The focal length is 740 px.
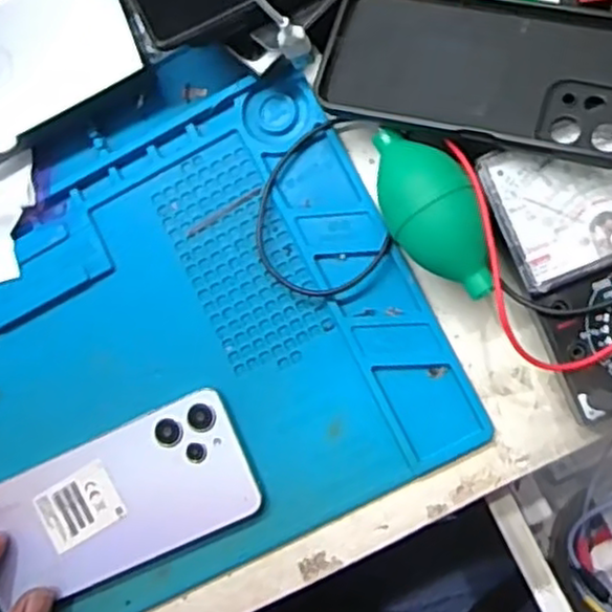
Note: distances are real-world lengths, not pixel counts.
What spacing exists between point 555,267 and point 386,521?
0.168 metres

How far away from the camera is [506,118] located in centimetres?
37.4

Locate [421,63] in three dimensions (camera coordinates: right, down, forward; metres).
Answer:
(0.064, -0.133, 0.402)

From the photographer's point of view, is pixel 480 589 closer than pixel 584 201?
No

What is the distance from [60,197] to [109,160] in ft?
0.123

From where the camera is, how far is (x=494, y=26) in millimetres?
393

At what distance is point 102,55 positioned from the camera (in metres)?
0.494

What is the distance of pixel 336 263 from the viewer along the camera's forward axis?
42.5 centimetres

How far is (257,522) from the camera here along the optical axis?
1.393ft

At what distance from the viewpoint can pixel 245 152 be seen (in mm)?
439

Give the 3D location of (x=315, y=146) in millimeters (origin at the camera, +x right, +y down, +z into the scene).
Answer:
(6, -94, 432)

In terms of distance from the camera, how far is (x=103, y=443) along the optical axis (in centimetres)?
44.0

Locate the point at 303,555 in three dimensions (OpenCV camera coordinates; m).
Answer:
(-0.001, 0.142, 0.421)

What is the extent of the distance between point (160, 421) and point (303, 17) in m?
0.243

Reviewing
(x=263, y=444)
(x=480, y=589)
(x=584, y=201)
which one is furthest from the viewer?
(x=480, y=589)

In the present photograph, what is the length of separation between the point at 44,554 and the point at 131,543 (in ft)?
0.182

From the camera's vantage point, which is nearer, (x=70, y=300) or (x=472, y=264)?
(x=472, y=264)

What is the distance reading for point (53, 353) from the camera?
0.459m

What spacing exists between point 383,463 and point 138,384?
15.6 centimetres

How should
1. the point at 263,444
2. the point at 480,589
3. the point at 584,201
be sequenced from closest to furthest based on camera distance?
1. the point at 584,201
2. the point at 263,444
3. the point at 480,589

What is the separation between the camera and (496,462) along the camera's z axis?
405mm

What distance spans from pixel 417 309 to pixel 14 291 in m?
0.246

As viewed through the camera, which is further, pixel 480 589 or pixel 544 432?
pixel 480 589
